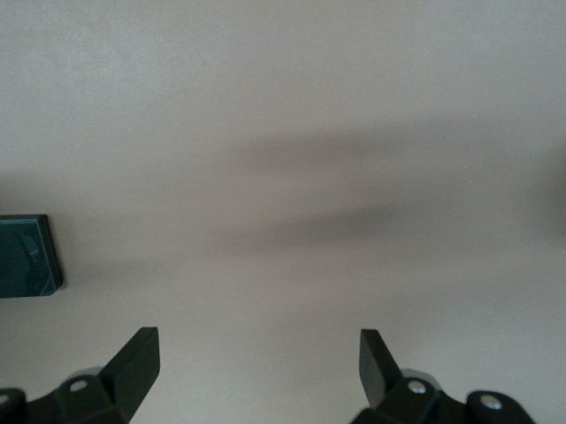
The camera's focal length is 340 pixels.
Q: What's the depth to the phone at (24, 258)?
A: 0.329 m
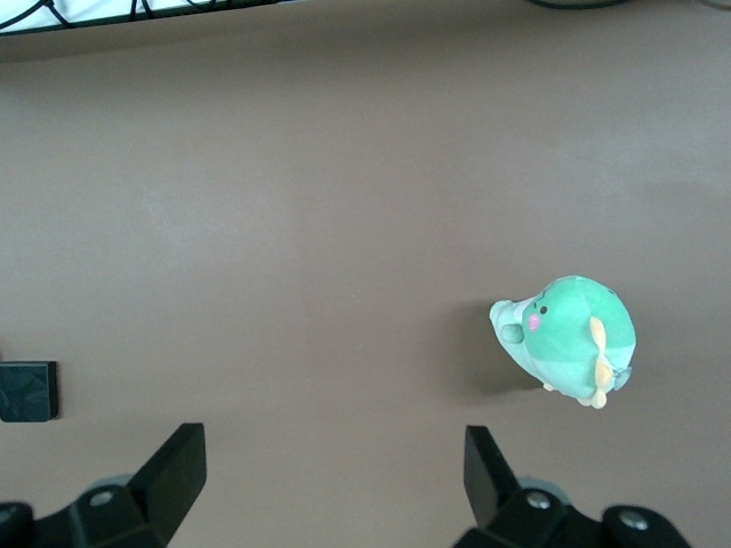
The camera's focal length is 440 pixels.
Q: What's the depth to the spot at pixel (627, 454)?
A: 0.600 m
